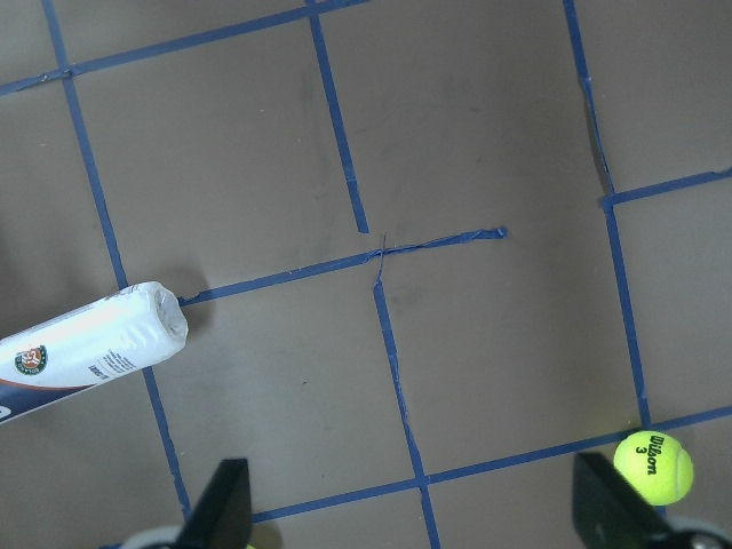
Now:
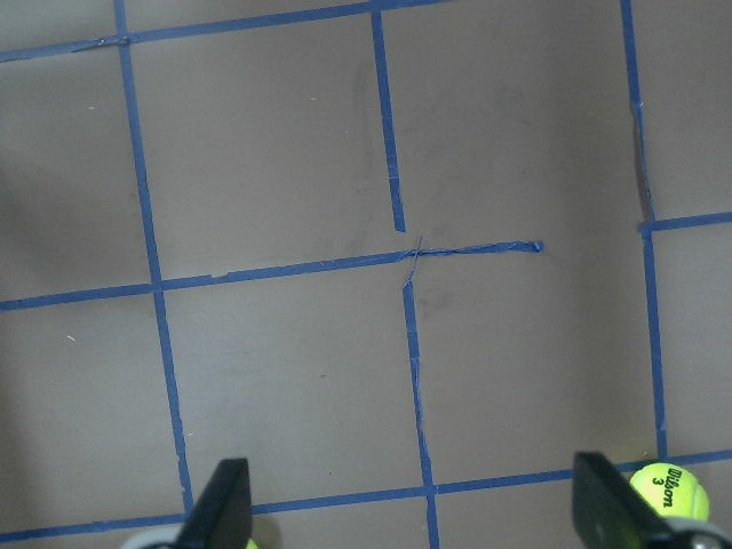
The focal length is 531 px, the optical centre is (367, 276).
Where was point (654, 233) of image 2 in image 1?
[616, 206]
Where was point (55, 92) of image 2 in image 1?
[5, 132]
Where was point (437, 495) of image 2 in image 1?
[430, 485]
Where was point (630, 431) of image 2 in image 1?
[612, 403]
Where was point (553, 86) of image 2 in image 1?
[499, 71]
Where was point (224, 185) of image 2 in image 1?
[184, 207]
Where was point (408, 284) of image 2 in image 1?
[378, 283]
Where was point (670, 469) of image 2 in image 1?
[653, 436]
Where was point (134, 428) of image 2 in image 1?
[126, 453]
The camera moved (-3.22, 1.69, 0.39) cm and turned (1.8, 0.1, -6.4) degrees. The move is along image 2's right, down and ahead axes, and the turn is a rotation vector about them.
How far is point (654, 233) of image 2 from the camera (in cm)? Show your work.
In image 1: (616, 206)
Lens distortion: small
Without the rotation = (616, 206) rotated by (-1.8, -0.1, 6.4) degrees = (619, 251)
Parallax in x = 619 - 654 = -35 px
Pixels from centre = 619 - 367 = 252 px
Depth = (focal length * move right - pixels from centre * move ahead) / parallax = (531 * (-3.22) - 252 * 0.39) / (-35) = (-1709.82 - 98.28) / (-35) = -1808.1 / (-35) = 51.7 cm
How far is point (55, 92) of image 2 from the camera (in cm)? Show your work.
In image 1: (5, 132)
Lens distortion: small
Without the rotation = (5, 132) rotated by (-1.8, -0.1, 6.4) degrees = (24, 111)
Parallax in x = 24 - 55 = -31 px
Pixels from centre = 24 - 367 = -343 px
Depth = (focal length * move right - pixels from centre * move ahead) / parallax = (531 * (-3.22) - (-343) * 0.39) / (-31) = (-1709.82 - (-133.77)) / (-31) = -1576.05 / (-31) = 50.8 cm
